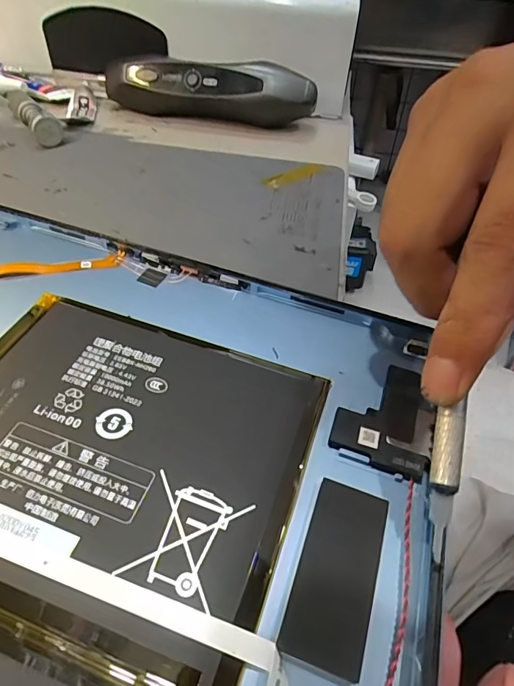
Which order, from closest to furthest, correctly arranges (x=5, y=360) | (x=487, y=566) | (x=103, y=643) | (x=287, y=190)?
(x=103, y=643) → (x=5, y=360) → (x=287, y=190) → (x=487, y=566)

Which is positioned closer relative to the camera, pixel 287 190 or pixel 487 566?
pixel 287 190

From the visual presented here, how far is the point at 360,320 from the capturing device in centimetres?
17.8

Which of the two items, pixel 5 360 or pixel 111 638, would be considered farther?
pixel 5 360

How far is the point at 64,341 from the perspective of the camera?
0.159 metres

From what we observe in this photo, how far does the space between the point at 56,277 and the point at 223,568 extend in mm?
134

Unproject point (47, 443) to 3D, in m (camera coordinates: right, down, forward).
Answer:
(-0.062, 0.030, 0.132)

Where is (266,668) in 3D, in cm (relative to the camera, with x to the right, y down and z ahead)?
(0.2, 7.3, 9.9)

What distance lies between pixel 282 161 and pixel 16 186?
0.151 meters

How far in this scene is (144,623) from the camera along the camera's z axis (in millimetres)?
103

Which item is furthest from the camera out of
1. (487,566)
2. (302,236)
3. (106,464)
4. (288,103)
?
(487,566)

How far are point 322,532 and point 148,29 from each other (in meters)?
0.340

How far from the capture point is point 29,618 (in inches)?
4.01

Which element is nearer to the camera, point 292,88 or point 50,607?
point 50,607

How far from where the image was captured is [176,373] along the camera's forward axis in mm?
152

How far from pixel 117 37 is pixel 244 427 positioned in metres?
0.317

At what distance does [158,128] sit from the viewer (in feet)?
0.999

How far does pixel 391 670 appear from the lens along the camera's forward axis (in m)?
0.103

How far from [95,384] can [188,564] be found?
66 millimetres

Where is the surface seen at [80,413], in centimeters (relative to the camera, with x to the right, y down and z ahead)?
(-5.6, 2.2, 13.9)

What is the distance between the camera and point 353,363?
0.165 meters

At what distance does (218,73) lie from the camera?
0.936 feet
